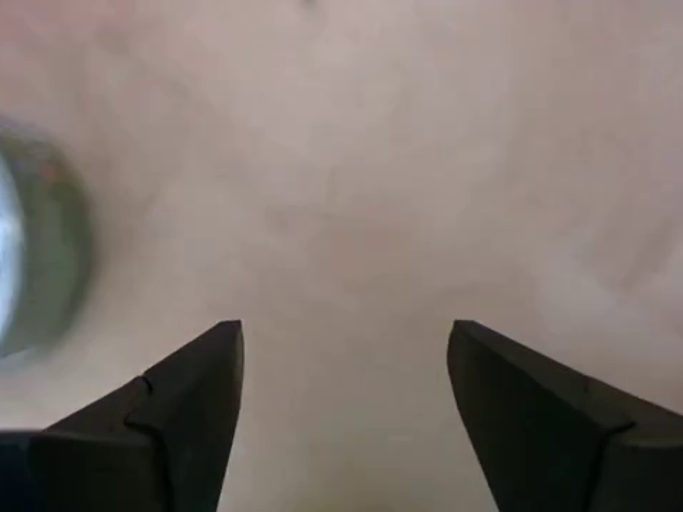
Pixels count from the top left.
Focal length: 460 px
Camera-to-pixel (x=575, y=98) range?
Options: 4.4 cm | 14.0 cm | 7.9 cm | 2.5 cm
14.0 cm
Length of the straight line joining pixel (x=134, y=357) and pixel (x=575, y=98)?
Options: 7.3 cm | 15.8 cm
15.8 cm
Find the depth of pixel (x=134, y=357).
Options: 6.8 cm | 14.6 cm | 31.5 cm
14.6 cm
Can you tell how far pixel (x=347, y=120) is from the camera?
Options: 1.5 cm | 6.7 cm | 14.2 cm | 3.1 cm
14.2 cm
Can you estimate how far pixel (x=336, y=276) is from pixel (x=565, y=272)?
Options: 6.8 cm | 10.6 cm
6.8 cm
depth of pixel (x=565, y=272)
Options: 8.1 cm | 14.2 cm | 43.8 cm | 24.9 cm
14.2 cm
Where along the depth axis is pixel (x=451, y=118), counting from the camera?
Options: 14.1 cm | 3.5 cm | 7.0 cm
14.1 cm
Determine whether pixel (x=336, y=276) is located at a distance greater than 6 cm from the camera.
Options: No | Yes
Yes
